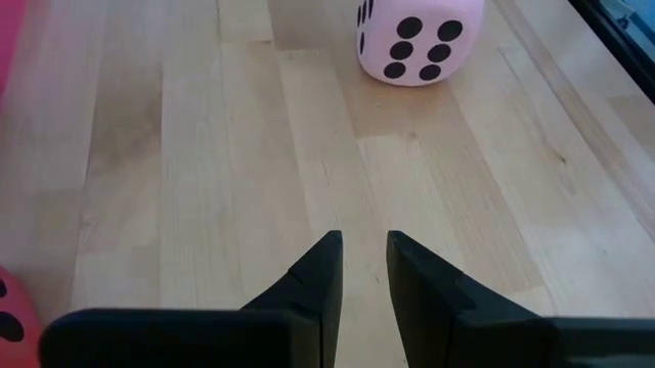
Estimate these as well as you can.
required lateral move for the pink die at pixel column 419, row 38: Right
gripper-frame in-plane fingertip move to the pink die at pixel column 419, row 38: Right: 5.1 cm; up: 7.4 cm
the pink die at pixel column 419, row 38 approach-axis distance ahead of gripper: 15.4 cm
